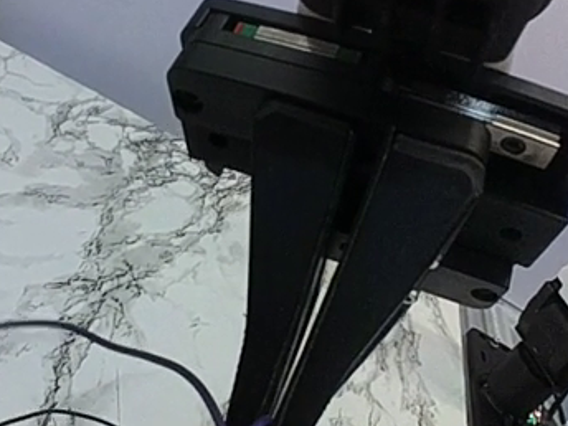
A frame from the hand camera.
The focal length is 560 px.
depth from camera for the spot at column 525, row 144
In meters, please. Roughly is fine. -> 0.12
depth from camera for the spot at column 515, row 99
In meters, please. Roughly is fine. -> 0.11
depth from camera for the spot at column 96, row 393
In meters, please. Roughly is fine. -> 0.32
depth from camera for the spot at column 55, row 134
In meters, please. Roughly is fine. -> 0.52
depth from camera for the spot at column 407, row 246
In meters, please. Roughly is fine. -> 0.10
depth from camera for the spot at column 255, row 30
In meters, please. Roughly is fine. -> 0.12
